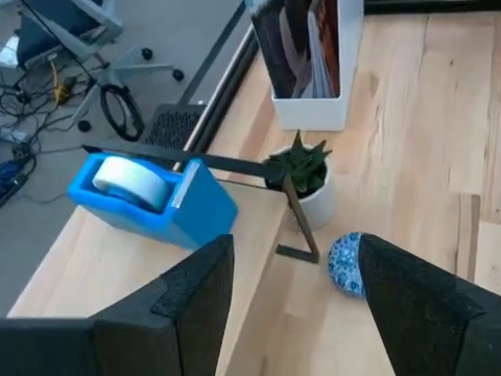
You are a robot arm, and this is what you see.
Query: Along the viewing direction, how far away is the blue tape dispenser? A rough figure will do.
Result: 9 inches
Query: The blue tape dispenser sits on which side of the fingers, left or right?
Result: left
